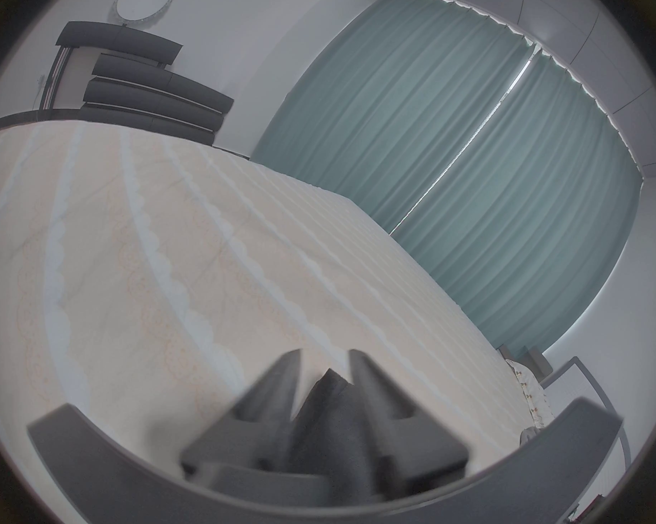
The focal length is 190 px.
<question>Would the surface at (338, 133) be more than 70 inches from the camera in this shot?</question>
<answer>No.</answer>
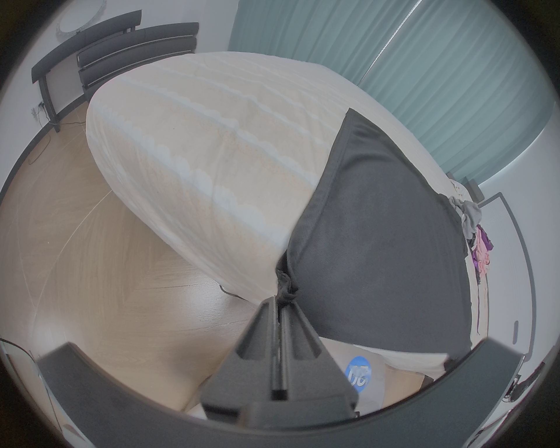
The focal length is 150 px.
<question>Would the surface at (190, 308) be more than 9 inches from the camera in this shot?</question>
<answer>Yes.</answer>
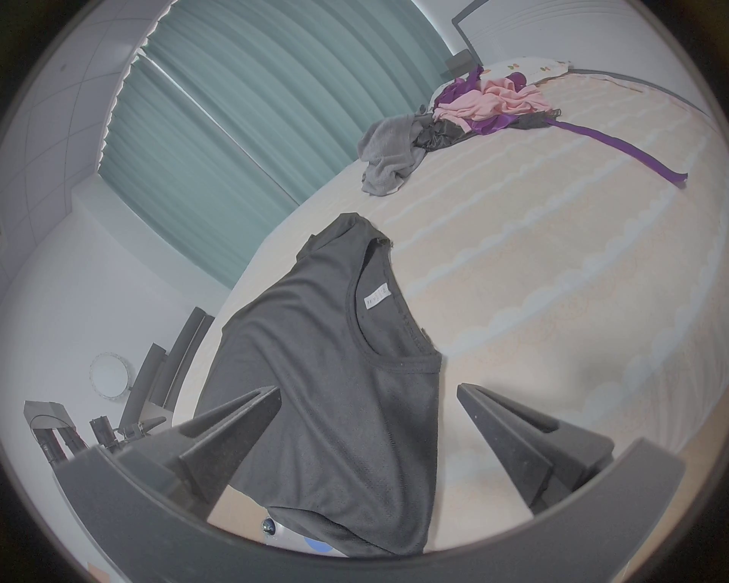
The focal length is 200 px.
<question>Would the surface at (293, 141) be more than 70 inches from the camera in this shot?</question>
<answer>No.</answer>
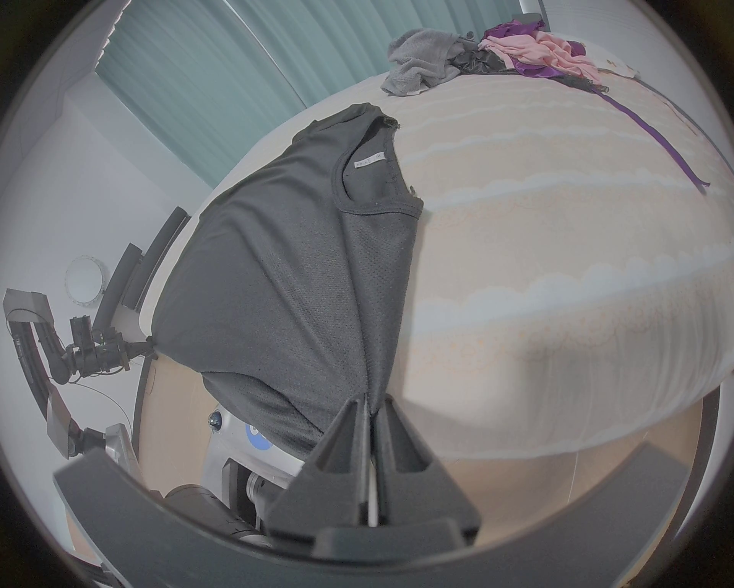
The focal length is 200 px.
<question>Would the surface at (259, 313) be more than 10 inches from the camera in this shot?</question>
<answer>No.</answer>
